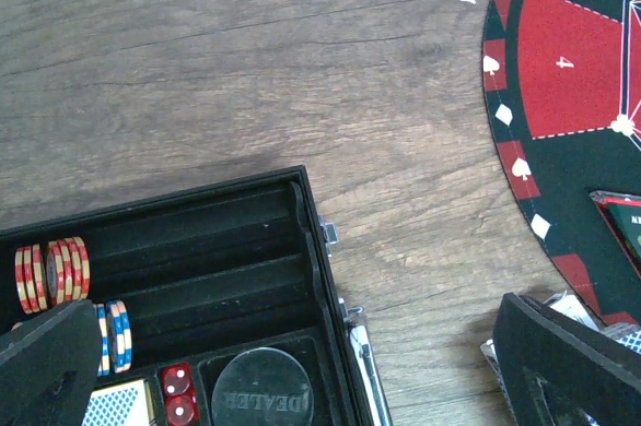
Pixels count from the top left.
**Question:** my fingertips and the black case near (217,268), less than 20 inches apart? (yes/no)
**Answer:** yes

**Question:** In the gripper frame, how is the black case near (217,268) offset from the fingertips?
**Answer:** left by 2.0 inches, down by 4.1 inches and forward by 6.0 inches

